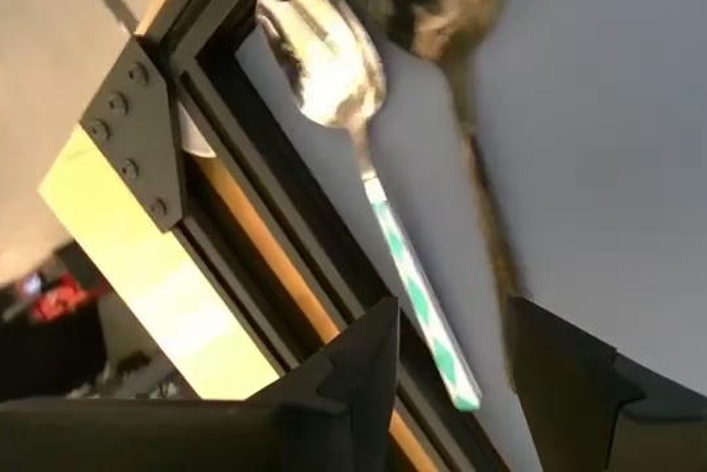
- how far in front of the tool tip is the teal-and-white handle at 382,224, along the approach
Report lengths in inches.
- Around 2.1 in
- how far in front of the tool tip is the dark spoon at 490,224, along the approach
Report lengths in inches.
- Around 1.8 in
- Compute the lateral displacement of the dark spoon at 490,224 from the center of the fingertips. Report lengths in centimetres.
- Right 1.7 cm
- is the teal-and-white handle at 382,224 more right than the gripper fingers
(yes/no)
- No
